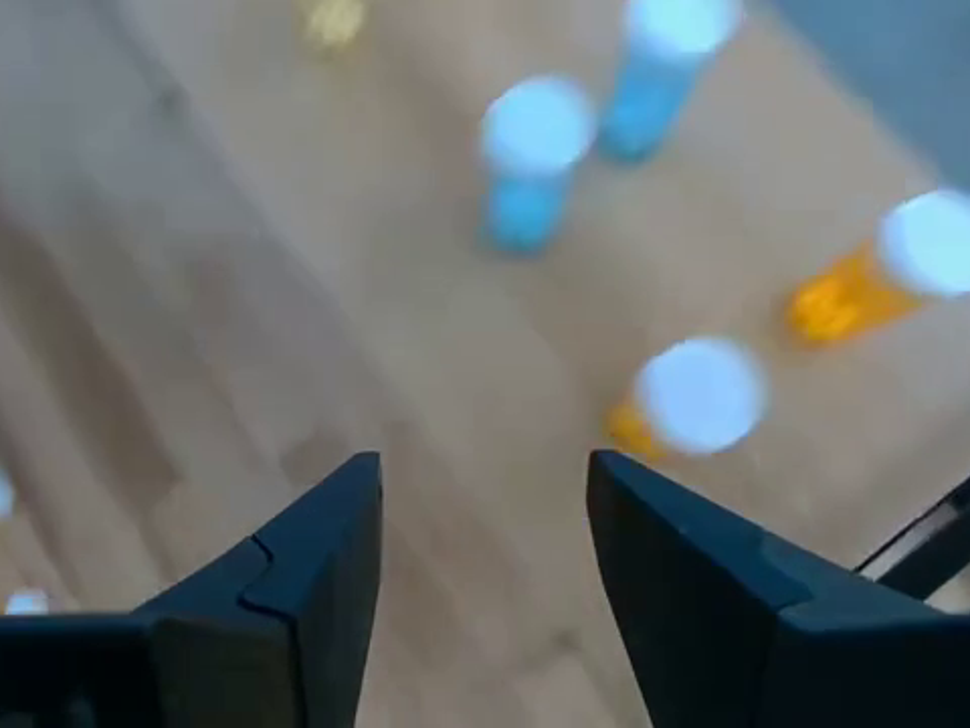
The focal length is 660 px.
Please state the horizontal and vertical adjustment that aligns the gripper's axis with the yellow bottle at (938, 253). 11.0 centimeters to the right, 2.6 centimeters up.
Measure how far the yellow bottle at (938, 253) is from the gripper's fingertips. 12.8 centimeters.
